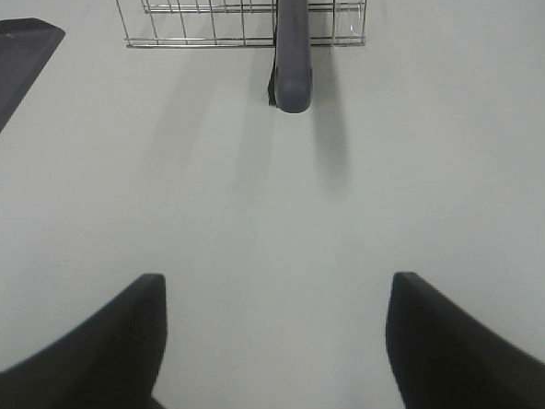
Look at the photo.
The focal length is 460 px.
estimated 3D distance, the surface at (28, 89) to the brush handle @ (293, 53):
358 millimetres
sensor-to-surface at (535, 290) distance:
367 millimetres
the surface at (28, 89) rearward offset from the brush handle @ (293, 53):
194 millimetres
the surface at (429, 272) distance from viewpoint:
380 millimetres
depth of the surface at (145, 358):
103 millimetres
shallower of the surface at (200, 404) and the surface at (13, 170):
The surface at (200, 404)
